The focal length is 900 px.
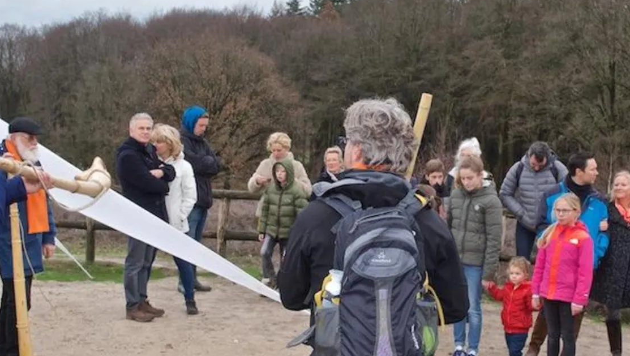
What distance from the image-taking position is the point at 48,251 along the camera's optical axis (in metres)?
6.72

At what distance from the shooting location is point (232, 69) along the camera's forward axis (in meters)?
35.8

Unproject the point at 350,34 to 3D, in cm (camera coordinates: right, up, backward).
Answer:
(164, 663, -4194)

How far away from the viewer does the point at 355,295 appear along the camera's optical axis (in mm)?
2735

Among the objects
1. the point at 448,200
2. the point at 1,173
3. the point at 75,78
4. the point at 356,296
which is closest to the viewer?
the point at 356,296

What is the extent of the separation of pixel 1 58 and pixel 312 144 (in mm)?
23652

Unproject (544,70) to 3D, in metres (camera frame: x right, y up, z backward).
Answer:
(8.52, 3.98, -33.15)

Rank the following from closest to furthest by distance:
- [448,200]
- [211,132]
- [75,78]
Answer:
[448,200] < [211,132] < [75,78]

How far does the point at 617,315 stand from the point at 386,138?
4569 mm

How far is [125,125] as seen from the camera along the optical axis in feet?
122

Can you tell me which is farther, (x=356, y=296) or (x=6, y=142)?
(x=6, y=142)

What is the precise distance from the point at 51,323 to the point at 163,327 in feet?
3.17

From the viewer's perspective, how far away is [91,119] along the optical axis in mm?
39743

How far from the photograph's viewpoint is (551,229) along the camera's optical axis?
638cm

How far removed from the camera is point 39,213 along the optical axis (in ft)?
21.2

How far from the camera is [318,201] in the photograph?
3058mm

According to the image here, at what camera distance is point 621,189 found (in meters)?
6.64

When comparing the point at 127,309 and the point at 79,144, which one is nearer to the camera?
the point at 127,309

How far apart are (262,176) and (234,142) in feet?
82.7

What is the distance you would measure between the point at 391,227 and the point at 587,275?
3768mm

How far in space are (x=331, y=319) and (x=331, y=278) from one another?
148 mm

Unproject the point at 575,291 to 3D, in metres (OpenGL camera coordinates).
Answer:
(1.83, -0.79, -6.23)
